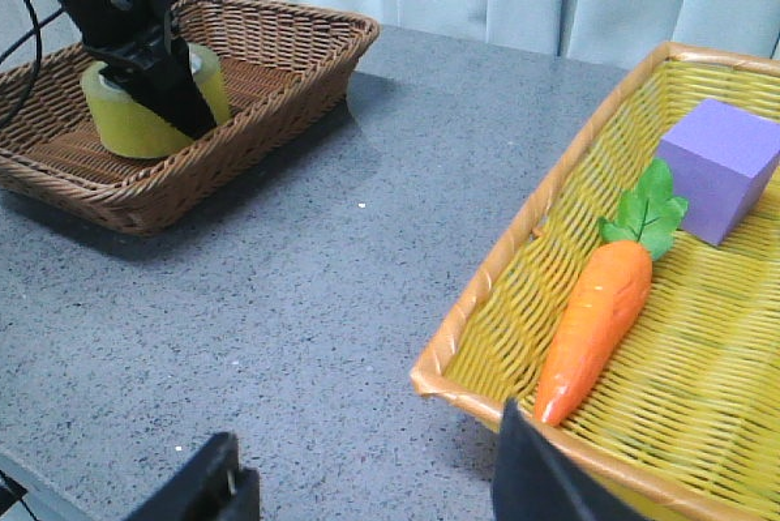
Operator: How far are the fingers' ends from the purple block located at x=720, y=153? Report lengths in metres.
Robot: The purple block located at x=720, y=153 is 0.375 m away.
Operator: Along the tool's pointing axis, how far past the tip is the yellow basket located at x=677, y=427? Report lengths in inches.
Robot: The yellow basket located at x=677, y=427: 7.4 in.
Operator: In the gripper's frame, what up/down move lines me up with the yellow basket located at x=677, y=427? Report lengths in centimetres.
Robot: It's 10.5 cm down.
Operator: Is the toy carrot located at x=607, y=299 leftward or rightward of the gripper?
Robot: My answer: right.
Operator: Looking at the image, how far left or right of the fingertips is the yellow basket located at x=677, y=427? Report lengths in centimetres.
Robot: Something like 15.7 cm to the right.
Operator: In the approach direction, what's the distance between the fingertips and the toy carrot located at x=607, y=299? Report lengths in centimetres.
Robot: 23.3 cm or so.
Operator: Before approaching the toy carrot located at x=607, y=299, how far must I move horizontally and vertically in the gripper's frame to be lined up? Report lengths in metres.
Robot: Move 0.131 m to the right and 0.054 m down.
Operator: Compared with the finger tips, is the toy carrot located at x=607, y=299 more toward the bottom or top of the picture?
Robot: The toy carrot located at x=607, y=299 is nearer the top of the picture than the finger tips.
